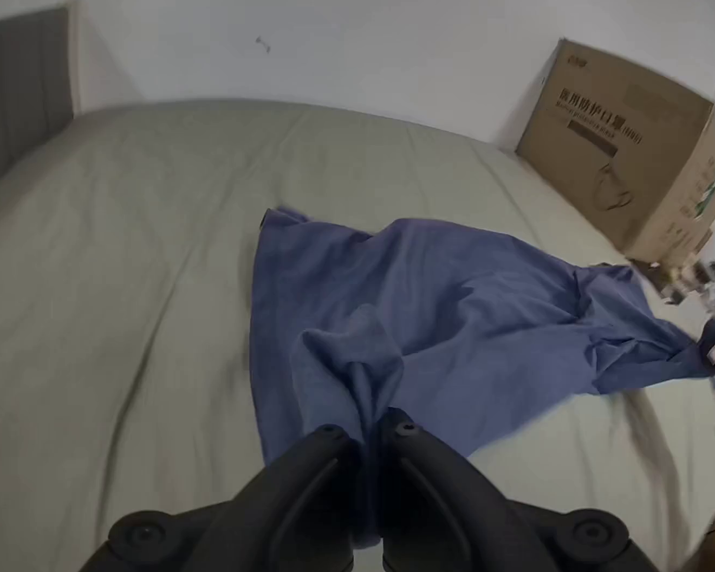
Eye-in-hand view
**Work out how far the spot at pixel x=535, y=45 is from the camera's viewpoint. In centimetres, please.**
71.0cm

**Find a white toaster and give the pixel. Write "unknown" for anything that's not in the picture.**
unknown

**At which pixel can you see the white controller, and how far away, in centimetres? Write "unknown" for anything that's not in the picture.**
unknown

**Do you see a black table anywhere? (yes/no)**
no

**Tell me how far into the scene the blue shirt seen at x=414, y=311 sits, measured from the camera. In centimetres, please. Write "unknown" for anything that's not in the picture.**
26.3cm

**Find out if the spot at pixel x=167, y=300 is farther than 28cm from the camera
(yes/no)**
no

